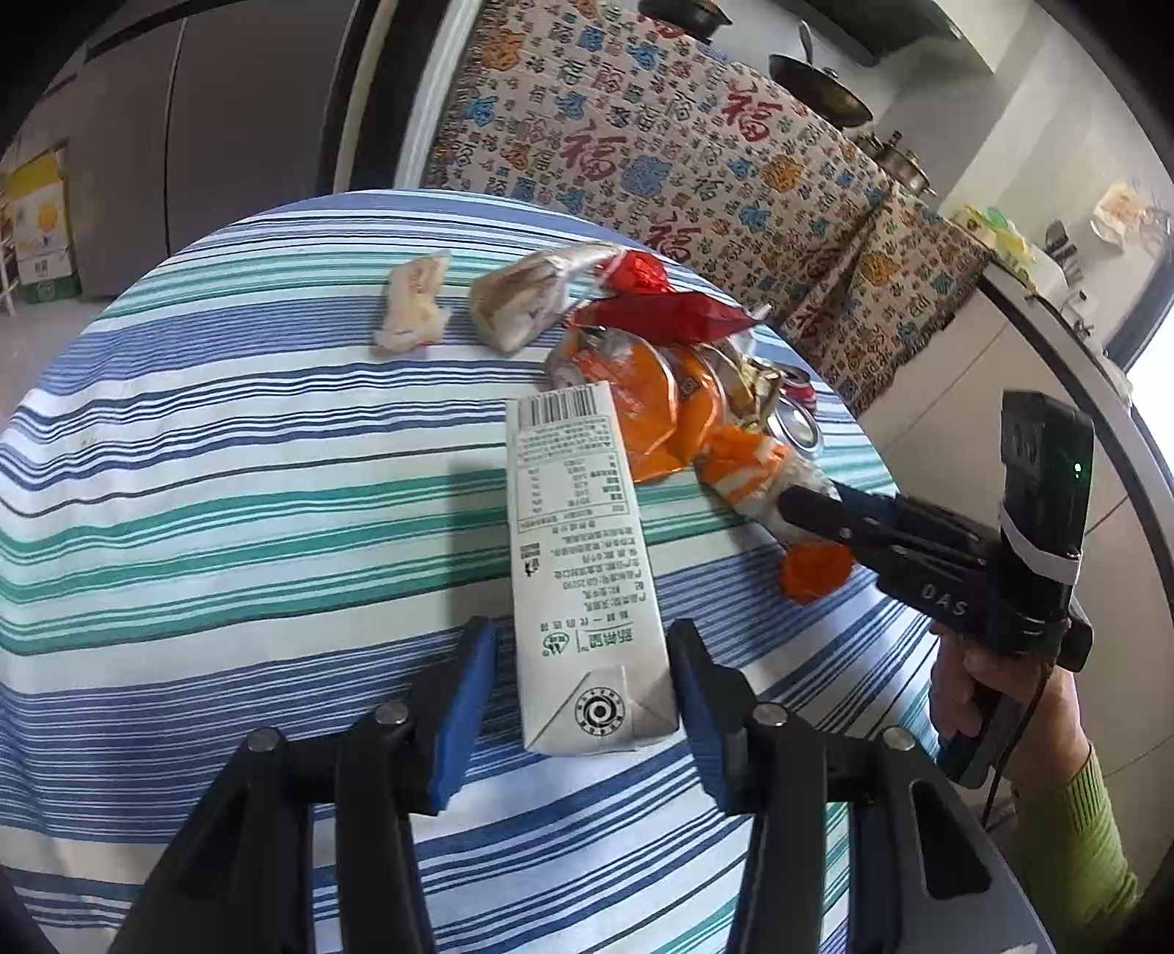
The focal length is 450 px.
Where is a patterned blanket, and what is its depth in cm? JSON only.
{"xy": [784, 216], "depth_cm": 74.8}
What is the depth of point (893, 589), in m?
0.134
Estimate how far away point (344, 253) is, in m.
0.232
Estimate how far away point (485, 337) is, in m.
0.222
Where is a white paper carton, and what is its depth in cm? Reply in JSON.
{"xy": [593, 657], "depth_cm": 10.7}
